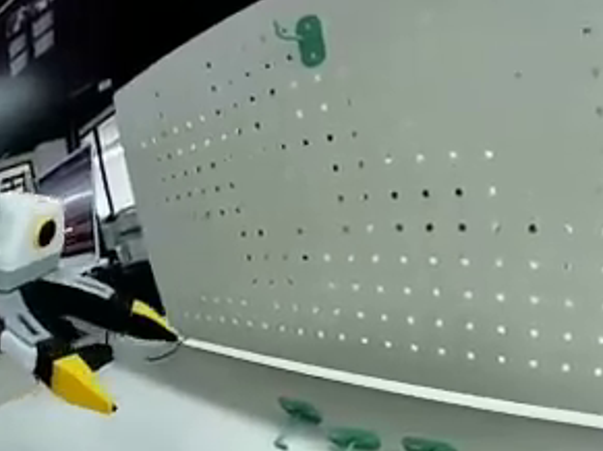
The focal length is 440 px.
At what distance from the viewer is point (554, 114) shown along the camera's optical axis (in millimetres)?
240

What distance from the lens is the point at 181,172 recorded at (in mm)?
497

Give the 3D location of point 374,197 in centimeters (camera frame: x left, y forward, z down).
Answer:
(-5.6, 34.3, -2.3)

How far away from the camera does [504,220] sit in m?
0.279

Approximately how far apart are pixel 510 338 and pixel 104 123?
6.309 m

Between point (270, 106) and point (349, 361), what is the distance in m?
0.250

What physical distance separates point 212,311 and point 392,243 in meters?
0.278

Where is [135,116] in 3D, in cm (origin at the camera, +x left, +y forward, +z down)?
(21.5, 53.6, -15.0)

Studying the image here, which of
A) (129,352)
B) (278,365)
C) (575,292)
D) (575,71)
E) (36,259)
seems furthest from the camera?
(129,352)

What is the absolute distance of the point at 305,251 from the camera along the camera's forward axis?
0.404 m

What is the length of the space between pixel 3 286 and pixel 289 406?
264 mm

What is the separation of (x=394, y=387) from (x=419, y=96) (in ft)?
0.833

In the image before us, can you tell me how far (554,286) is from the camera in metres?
0.263

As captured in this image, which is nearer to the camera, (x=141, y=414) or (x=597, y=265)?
(x=597, y=265)

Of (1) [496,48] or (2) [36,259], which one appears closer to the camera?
(1) [496,48]

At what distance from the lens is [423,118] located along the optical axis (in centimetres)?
30.0

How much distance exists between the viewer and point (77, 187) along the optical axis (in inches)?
33.62

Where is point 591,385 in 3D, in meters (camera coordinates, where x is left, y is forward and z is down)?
(-0.212, 0.253, 0.108)

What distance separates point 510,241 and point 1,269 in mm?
363

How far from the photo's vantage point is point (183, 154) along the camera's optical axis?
487 millimetres

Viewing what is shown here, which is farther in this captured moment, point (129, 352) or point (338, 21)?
point (129, 352)

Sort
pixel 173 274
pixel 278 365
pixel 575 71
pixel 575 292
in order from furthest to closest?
pixel 173 274 → pixel 278 365 → pixel 575 292 → pixel 575 71

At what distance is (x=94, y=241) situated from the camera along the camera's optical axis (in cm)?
80.5
